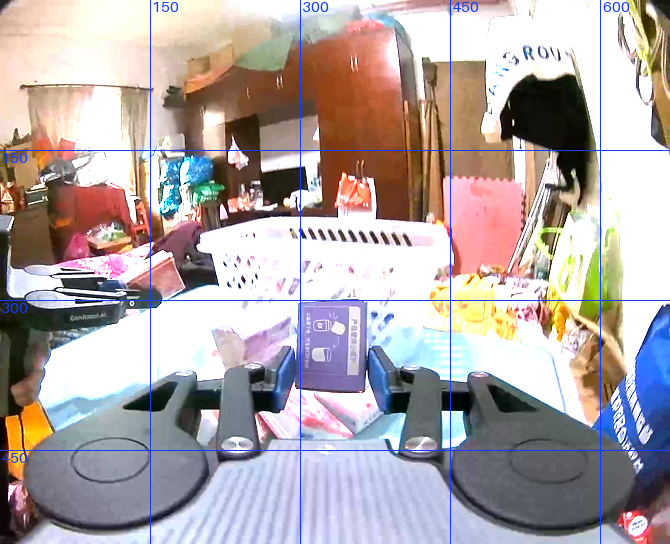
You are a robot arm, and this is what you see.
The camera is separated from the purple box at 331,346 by 0.13 meters.
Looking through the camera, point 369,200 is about 2.44 meters away.
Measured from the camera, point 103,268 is 1.39 meters away.
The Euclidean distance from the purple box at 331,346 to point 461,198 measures 2.73 meters.
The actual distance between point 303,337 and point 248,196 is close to 3.43 meters.
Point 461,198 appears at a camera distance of 2.50 meters.
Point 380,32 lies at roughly 1.99 meters from the camera.
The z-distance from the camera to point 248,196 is 3.30 meters.
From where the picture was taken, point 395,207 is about 2.42 meters away.
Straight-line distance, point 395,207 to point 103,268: 2.11 meters.
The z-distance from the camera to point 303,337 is 0.13 meters.
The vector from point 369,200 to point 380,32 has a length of 1.51 meters.
